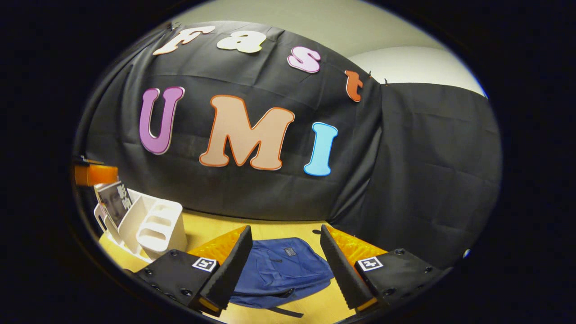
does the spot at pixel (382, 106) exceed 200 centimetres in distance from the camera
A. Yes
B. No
B
